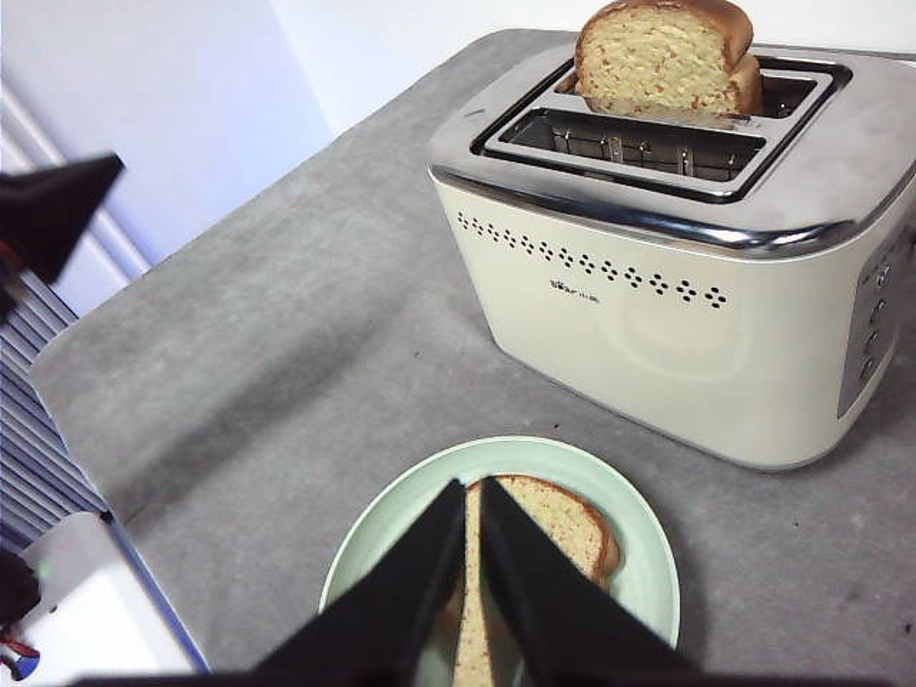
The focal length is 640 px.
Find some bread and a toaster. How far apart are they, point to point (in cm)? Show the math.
Bread: pixel (650, 56), depth ~ 33.3 cm
Toaster: pixel (694, 271), depth ~ 27.9 cm
Offset across the image ~ 11.6 cm
Depth offset = 33.3 - 27.9 = 5.4 cm
Straight-line distance = sqrt(offset across the image**2 + depth offset**2) = sqrt(11.6**2 + 5.4**2) = 12.8 cm
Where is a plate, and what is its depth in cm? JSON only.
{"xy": [644, 583], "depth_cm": 34.8}
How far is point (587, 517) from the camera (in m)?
0.364
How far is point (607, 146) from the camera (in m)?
0.361
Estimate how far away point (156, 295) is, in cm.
72.2
